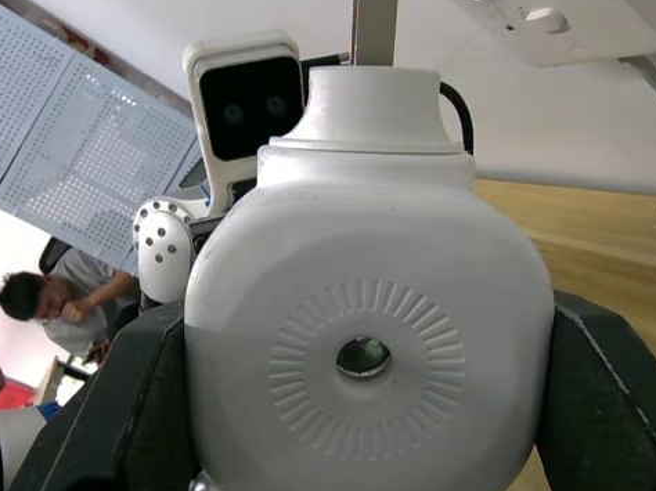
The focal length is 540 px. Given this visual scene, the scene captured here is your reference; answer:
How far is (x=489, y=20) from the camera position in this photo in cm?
26.4

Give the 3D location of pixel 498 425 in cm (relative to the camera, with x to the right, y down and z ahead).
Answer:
(2.7, 2.8, 8.4)

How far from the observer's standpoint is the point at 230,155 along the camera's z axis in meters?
0.23

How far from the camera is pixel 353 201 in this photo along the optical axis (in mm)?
80

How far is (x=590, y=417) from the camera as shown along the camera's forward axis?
0.07m

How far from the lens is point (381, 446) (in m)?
0.09

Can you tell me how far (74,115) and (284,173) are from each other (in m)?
1.46

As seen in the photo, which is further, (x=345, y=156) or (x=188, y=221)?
(x=188, y=221)

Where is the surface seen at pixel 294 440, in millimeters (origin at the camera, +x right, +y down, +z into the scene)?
(-5, 31, 85)

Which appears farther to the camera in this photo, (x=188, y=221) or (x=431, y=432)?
(x=188, y=221)

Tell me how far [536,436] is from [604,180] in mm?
406

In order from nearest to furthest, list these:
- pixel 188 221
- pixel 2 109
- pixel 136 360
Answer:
pixel 136 360
pixel 188 221
pixel 2 109

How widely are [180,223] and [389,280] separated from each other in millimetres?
245

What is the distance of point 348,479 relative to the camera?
3.37 inches

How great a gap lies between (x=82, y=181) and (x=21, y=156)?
15.7 cm

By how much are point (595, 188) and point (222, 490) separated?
0.46 metres

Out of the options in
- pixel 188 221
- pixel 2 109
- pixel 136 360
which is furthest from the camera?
pixel 2 109

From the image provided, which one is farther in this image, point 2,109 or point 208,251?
point 2,109

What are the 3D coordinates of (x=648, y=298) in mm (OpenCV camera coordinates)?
(219, 36, 372)

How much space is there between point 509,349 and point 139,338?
0.06 m

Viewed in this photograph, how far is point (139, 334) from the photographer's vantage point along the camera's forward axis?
0.08m

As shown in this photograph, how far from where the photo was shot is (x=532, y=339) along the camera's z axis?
0.272ft

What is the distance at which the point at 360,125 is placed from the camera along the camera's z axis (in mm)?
85
